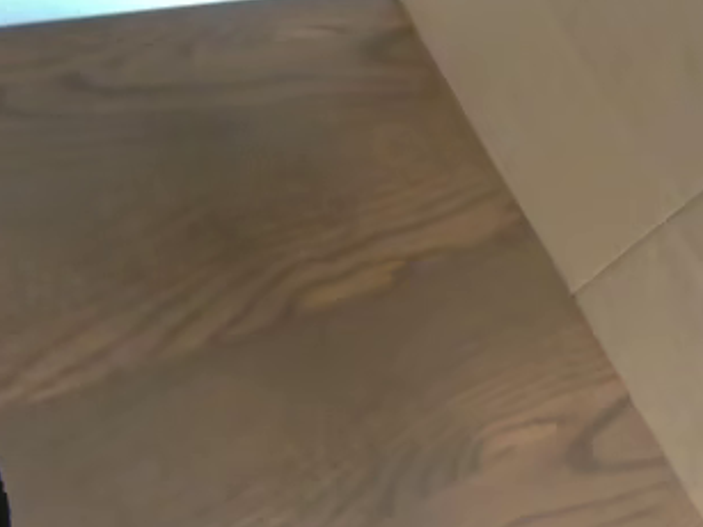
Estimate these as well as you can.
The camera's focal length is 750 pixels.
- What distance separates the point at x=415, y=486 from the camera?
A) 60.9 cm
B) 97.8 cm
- A)
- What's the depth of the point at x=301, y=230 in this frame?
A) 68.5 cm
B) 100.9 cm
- A)
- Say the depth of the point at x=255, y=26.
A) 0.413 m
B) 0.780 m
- B)
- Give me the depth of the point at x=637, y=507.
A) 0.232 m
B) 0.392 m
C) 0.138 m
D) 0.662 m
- D)
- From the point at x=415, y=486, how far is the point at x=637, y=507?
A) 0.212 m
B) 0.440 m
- A)
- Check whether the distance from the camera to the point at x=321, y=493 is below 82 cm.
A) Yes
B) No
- A)
